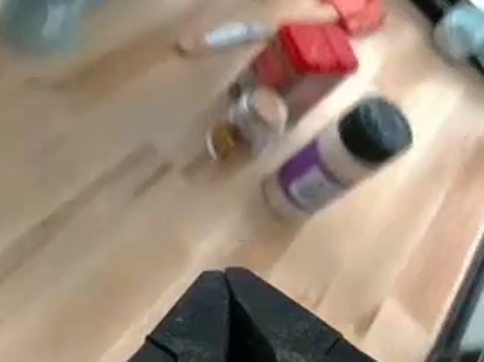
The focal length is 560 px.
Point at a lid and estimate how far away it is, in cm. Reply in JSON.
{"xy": [373, 127], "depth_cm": 35.3}
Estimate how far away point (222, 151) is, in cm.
42.6
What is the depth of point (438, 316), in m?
0.464
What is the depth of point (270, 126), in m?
0.394
